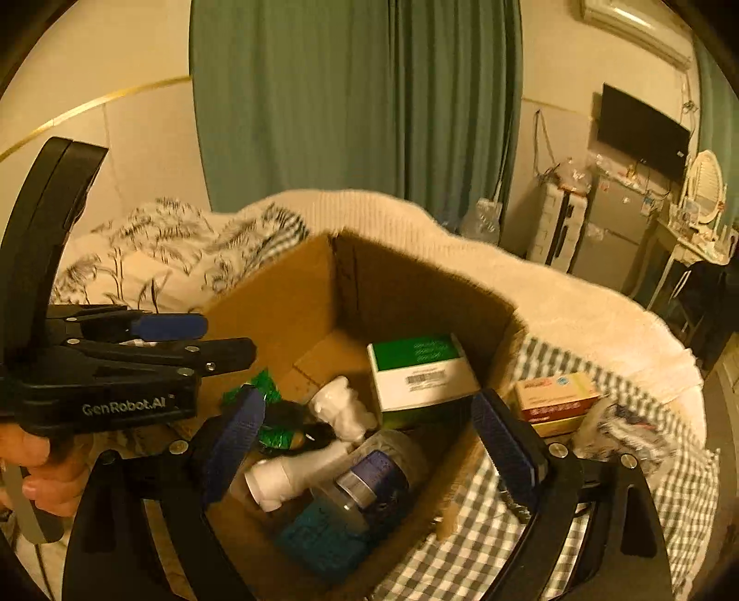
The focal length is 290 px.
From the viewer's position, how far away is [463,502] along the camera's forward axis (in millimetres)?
218

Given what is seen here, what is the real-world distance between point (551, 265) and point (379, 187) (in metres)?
1.360

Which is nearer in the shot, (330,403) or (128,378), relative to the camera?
(128,378)

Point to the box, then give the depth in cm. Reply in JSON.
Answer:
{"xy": [277, 315], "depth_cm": 29.1}

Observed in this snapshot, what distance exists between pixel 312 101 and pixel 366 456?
1.491 metres

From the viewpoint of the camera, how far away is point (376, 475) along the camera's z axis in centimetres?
19.4

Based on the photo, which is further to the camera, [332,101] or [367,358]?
[332,101]

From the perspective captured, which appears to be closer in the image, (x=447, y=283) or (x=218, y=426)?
(x=218, y=426)

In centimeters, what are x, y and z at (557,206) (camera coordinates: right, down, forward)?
(104.2, -57.2, 125.5)

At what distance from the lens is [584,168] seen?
1268 millimetres

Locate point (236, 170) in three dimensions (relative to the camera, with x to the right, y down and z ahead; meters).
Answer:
(-0.527, -0.554, 0.950)

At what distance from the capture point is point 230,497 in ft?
0.685

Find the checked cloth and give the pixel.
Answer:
[508,546]

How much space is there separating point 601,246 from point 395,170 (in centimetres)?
158.2

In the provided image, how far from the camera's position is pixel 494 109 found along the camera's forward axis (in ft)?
4.768

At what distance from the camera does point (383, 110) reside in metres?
1.687

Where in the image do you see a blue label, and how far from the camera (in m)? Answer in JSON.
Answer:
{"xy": [374, 476], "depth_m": 0.194}

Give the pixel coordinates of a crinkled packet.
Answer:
(619, 430)

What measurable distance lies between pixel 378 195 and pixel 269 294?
396 mm

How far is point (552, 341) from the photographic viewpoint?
356mm

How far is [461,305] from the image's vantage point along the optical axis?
0.252 metres
